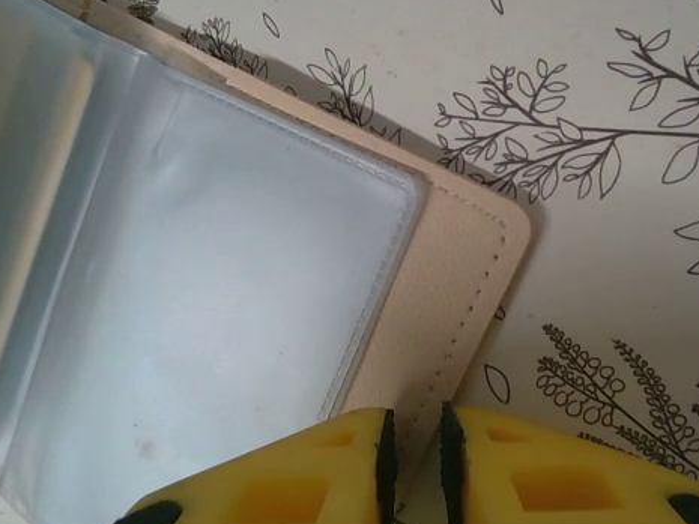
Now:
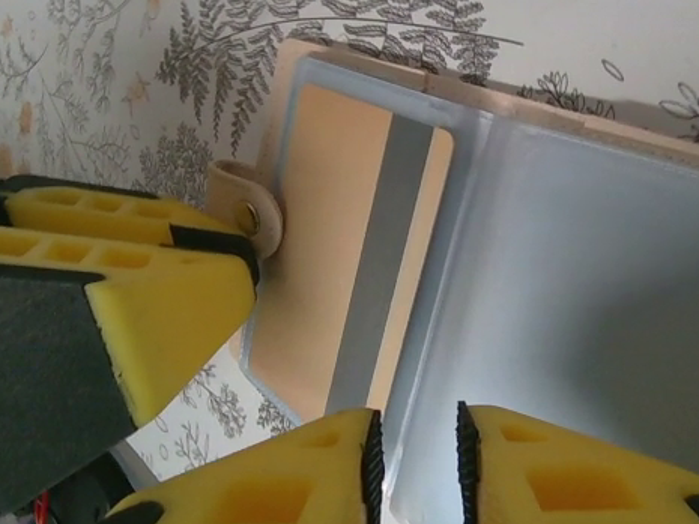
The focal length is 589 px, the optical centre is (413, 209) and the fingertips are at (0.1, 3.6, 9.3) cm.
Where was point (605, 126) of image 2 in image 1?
[246, 85]
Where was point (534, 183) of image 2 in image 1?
[173, 134]
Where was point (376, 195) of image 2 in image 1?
[4, 124]
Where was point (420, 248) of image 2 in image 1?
[47, 192]
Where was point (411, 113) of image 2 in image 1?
[49, 34]
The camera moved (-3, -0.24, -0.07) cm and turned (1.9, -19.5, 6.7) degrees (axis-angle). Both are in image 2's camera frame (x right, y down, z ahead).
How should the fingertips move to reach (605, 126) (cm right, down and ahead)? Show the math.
Match in image 1: (246, 85)
Lens distortion: small
Corrected for the turn = (246, 85) rotated by (-1.9, 19.5, -6.7) degrees = (439, 118)
Parallax in x = 439 - 605 = -166 px
Pixels from centre = 439 - 413 = 26 px
Depth = (focal length · move right - pixels from centre · move ahead) / parallax = (589 · (-3) - 26 · (-0.07)) / (-166) = (-1767 - (-1.82)) / (-166) = -1765.18 / (-166) = 10.6 cm
Right of the camera = (x - centre x) · depth / focal length = (605 - 413) · 10.6 / 589 = 3.5 cm
Down from the camera = (y - centre y) · depth / focal length = (126 - 209) · 10.6 / 589 = -1.5 cm
Offset = (right, down, depth) - fingertips = (3.5, -1.5, 10.6) - (0.1, 3.6, 9.3) = (3.4, -5.1, 1.3) cm
Between the fingers? no
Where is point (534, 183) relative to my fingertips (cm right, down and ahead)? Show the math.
Match in image 1: (173, 134)
Lens distortion: small
Corrected for the turn = (173, 134) rotated by (-1.9, 19.5, -6.7) degrees = (380, 174)
Parallax in x = 380 - 534 = -154 px
Pixels from centre = 380 - 413 = -33 px
Depth = (focal length · move right - pixels from centre · move ahead) / parallax = (589 · (-3) - (-33) · (-0.07)) / (-154) = (-1767 - 2.31) / (-154) = -1769.31 / (-154) = 11.5 cm
Right of the camera = (x - centre x) · depth / focal length = (534 - 413) · 11.5 / 589 = 2.4 cm
Down from the camera = (y - centre y) · depth / focal length = (183 - 209) · 11.5 / 589 = -0.5 cm
Offset = (right, down, depth) - fingertips = (2.4, -0.5, 11.5) - (0.1, 3.6, 9.3) = (2.3, -4.1, 2.2) cm
Between the fingers? no
